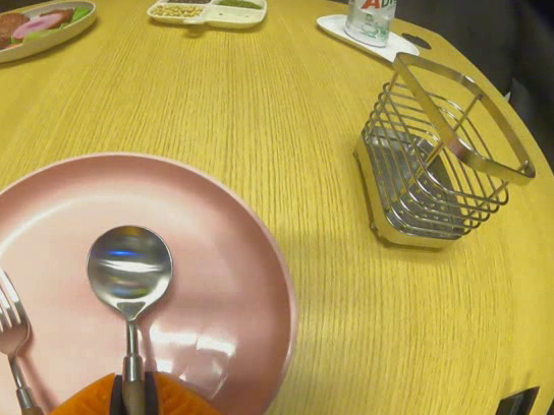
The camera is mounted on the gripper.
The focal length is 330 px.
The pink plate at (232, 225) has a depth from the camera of 6.7 in.
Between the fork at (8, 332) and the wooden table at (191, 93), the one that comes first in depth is the fork.
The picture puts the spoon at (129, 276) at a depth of 5.6 in.
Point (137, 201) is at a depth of 6.8 in.
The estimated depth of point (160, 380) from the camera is 4.3 in.
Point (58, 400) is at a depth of 4.1 in.
